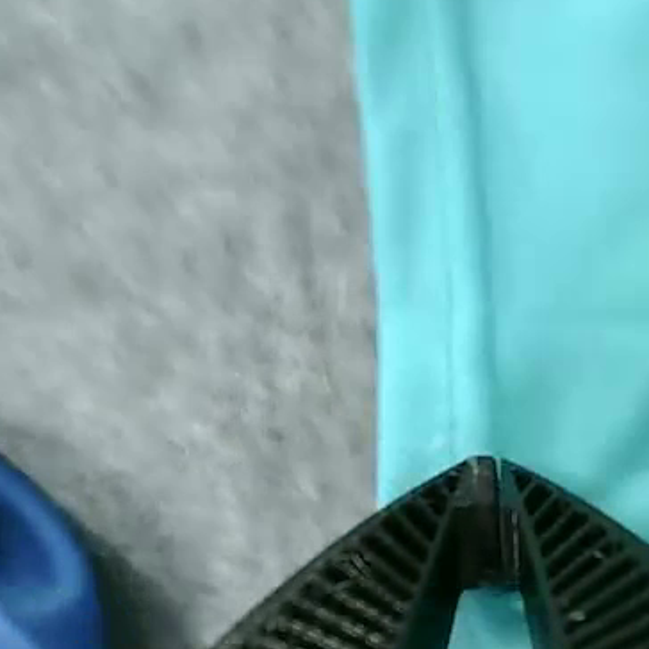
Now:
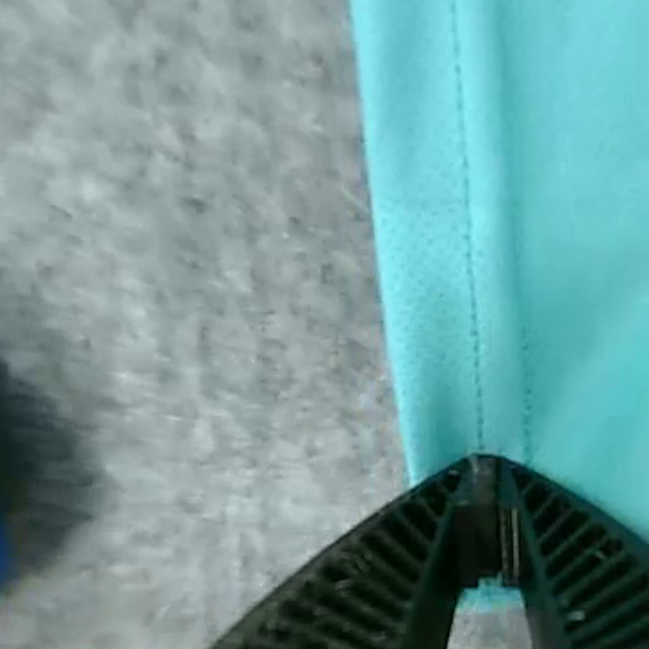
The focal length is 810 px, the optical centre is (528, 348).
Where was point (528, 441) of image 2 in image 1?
hidden
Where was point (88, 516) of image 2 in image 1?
out of view
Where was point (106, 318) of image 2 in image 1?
[206, 523]
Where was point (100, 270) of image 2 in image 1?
[202, 486]
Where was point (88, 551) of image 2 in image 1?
out of view
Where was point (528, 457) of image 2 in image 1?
hidden
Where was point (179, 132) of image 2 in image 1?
[263, 382]
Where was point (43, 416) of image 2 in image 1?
[156, 601]
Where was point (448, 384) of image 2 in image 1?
hidden
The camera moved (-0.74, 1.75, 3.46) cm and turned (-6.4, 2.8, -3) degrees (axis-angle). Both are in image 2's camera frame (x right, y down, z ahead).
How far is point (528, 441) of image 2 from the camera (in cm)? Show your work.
Match in image 1: hidden, so can't triangulate
Depth by eye ≈ 12.3 cm
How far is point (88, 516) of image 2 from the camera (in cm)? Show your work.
Match in image 1: out of view, so can't triangulate
Depth by eye ≈ 13.6 cm
